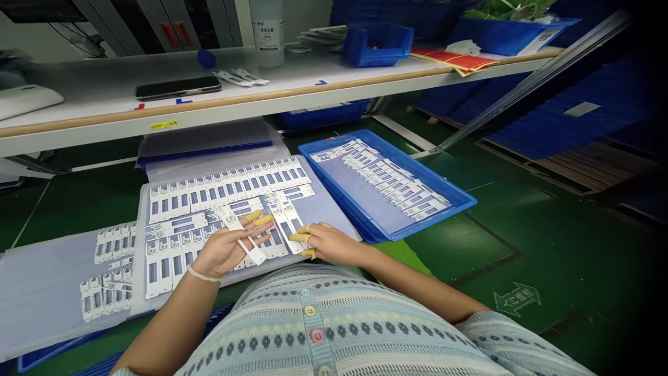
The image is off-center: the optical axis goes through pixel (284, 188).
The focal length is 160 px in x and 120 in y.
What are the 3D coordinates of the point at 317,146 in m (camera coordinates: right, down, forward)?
(0.151, -0.256, 0.750)

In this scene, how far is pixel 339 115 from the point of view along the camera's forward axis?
1.053 meters

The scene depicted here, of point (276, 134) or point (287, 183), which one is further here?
point (276, 134)

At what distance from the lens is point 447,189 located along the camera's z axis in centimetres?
58.7

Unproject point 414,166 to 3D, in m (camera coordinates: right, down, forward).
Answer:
(0.518, -0.116, 0.655)

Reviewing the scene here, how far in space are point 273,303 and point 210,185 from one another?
406 mm

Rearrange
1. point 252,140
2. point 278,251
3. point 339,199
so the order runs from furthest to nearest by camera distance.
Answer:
point 252,140 → point 339,199 → point 278,251

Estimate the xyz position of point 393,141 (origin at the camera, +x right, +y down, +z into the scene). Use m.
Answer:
(0.721, -0.412, 1.080)

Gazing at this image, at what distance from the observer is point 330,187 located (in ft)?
2.015

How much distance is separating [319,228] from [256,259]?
13.3 cm

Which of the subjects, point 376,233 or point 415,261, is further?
point 415,261

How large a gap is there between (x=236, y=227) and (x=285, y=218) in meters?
0.106

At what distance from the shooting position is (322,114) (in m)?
1.015

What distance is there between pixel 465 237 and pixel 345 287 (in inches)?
77.32

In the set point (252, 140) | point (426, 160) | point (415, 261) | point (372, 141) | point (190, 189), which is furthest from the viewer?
point (415, 261)

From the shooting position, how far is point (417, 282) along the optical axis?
0.253 metres

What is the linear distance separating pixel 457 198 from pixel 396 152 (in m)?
0.310

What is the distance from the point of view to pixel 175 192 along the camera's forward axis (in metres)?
0.471

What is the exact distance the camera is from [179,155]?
2.034ft

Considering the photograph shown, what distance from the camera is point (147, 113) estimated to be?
29.9 centimetres

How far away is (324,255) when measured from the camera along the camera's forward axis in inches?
11.62

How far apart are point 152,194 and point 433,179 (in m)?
0.956

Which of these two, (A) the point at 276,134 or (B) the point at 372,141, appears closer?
(A) the point at 276,134
